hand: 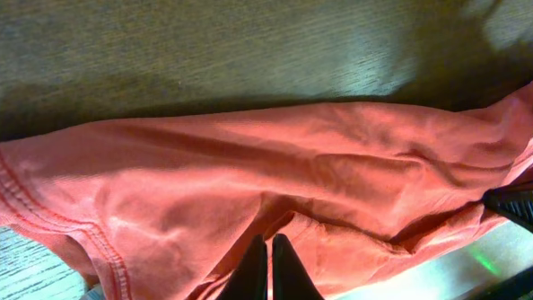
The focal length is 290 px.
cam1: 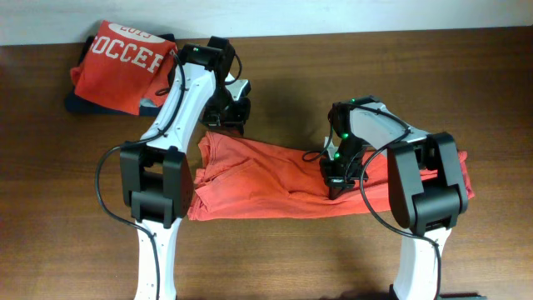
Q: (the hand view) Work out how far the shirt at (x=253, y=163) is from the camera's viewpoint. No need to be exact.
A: approx. 0.16 metres
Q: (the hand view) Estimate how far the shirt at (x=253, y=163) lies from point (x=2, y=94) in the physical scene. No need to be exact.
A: approx. 0.11 metres
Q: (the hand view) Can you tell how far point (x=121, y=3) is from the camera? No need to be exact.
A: approx. 0.12 metres
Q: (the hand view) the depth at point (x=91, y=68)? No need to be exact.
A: approx. 0.13 metres
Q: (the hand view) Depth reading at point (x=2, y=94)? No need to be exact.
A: approx. 0.12 metres
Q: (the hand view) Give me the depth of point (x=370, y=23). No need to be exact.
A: approx. 0.15 metres
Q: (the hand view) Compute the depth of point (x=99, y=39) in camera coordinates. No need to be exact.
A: approx. 0.12 metres
